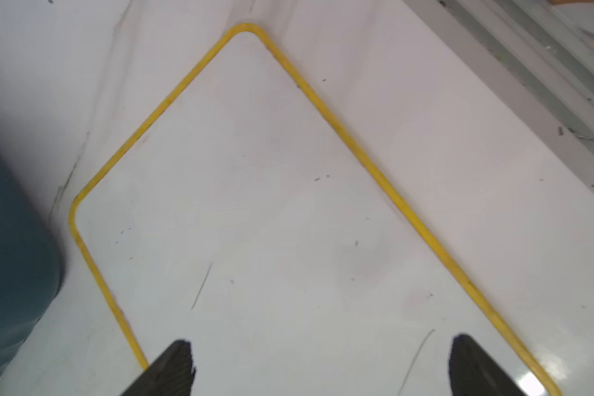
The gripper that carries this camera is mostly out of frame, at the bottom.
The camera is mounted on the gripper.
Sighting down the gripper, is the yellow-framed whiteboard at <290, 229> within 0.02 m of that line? no
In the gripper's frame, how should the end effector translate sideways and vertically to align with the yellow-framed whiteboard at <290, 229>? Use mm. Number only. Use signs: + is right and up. [-19, -36]
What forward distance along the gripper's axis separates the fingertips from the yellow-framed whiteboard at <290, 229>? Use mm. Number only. 120
